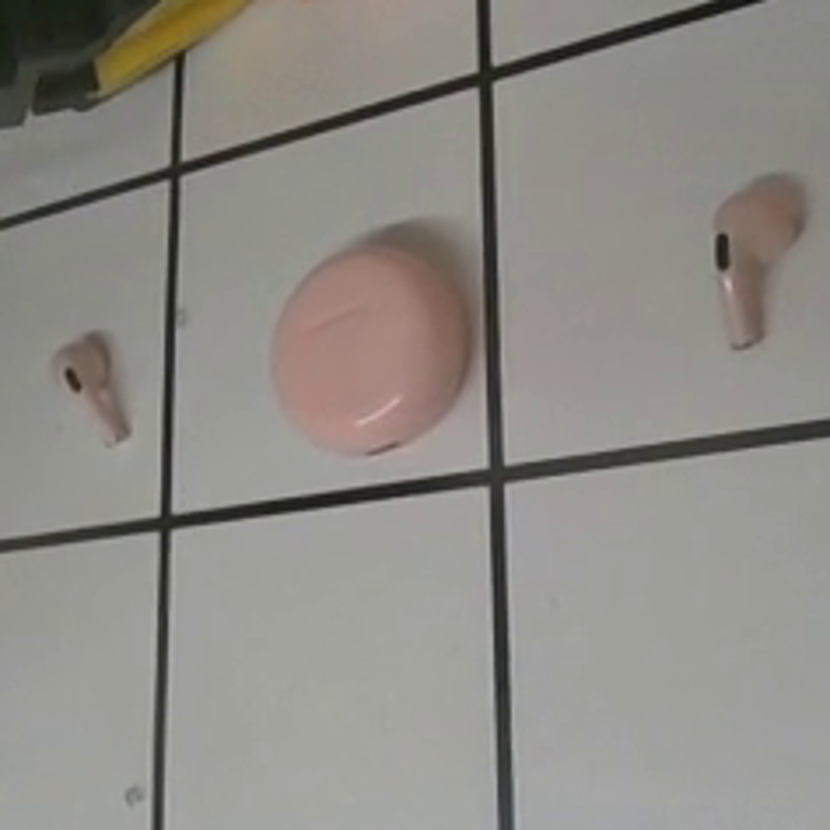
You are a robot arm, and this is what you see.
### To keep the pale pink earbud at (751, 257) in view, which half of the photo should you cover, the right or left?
left

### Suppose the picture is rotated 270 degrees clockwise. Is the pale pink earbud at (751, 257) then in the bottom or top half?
top

